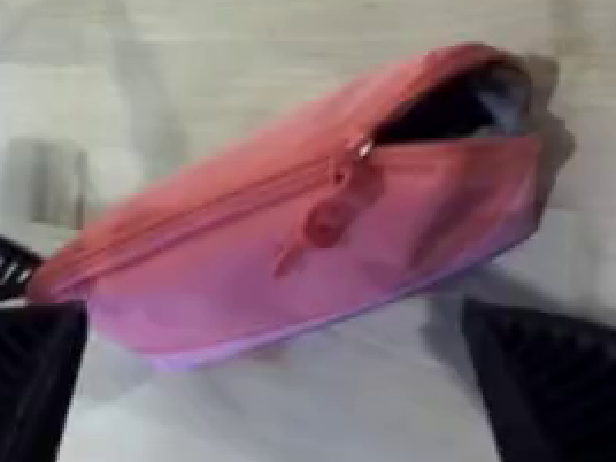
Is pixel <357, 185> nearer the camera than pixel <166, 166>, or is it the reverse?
pixel <357, 185>
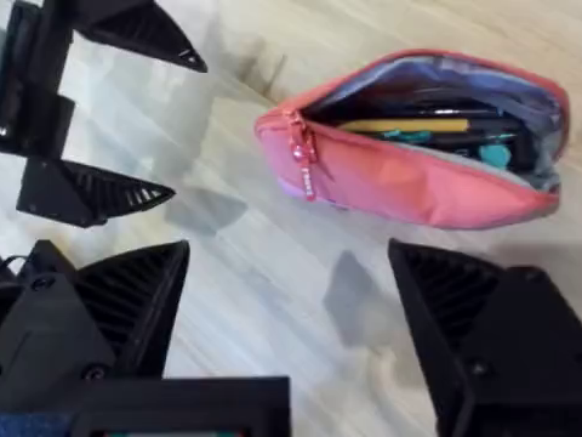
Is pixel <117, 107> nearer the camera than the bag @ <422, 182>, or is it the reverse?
bag @ <422, 182>
